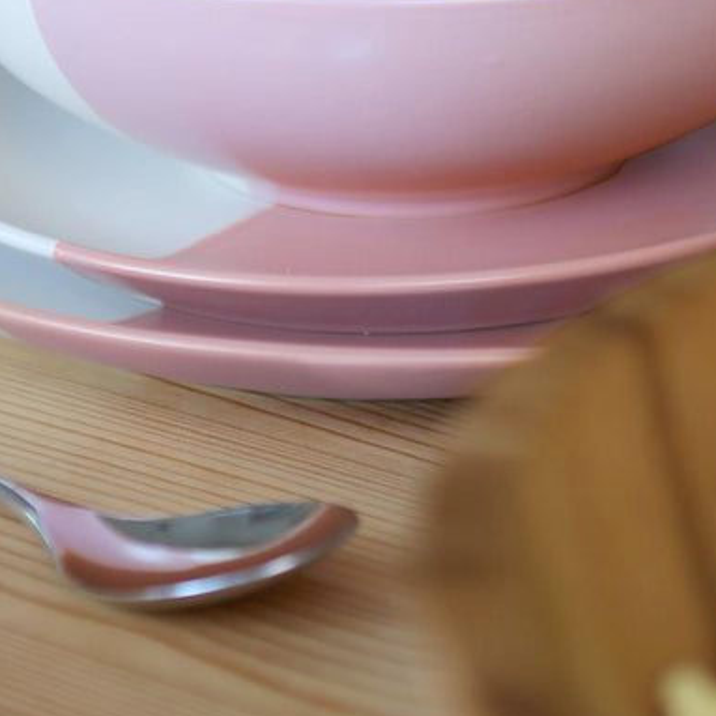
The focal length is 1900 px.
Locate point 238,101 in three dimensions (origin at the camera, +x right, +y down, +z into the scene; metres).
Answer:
(-0.03, -0.07, 0.52)

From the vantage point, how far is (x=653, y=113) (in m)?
0.53

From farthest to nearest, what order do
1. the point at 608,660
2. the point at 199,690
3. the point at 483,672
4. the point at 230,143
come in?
the point at 230,143, the point at 199,690, the point at 608,660, the point at 483,672

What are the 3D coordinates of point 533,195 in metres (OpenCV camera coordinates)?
(0.05, -0.05, 0.57)

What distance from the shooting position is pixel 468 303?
0.52 meters

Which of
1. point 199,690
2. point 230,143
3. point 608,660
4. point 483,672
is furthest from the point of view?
point 230,143

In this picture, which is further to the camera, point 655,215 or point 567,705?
point 655,215

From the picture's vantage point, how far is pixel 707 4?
51 cm

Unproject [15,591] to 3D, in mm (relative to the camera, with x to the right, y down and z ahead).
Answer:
(-82, 56, 467)

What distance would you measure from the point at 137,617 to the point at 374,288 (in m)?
0.11

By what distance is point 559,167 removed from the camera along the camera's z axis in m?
0.55

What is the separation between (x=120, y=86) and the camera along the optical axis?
1.76 ft

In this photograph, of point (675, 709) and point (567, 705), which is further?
point (675, 709)

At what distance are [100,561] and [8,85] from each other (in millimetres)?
262

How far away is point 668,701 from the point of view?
11.8 inches

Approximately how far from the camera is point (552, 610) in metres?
0.27

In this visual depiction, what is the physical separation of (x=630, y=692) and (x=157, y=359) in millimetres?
248

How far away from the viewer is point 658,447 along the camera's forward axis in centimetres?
31

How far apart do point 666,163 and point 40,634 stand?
0.26m

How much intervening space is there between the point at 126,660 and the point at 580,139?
0.20 meters

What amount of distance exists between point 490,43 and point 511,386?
8.8 inches

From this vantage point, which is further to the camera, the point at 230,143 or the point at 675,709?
the point at 230,143

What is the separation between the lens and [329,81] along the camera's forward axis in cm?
51
